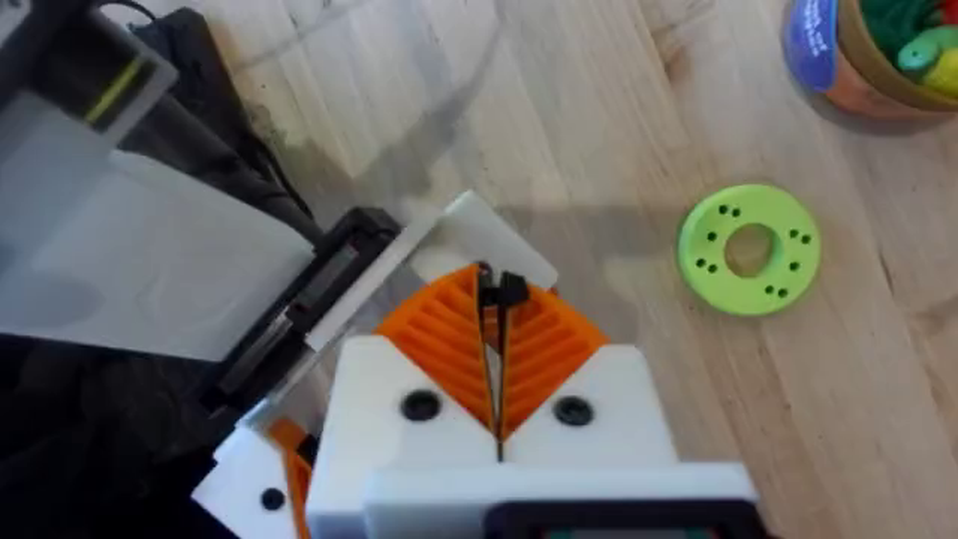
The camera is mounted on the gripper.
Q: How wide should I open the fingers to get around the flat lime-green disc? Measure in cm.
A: around 9.0 centimeters
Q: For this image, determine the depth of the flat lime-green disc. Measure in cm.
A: around 38.0 centimeters
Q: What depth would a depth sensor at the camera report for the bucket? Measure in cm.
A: around 27.9 centimeters
